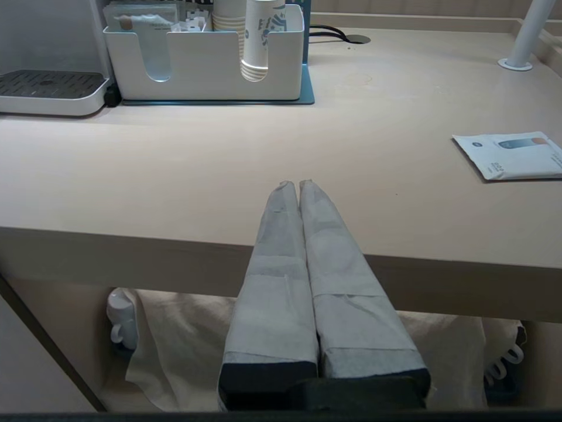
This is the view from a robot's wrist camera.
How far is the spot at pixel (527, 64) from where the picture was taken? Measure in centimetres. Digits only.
72.1
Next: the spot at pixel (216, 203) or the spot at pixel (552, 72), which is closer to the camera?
spot at pixel (216, 203)
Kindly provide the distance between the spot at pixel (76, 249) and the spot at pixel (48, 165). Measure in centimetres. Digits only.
13.7
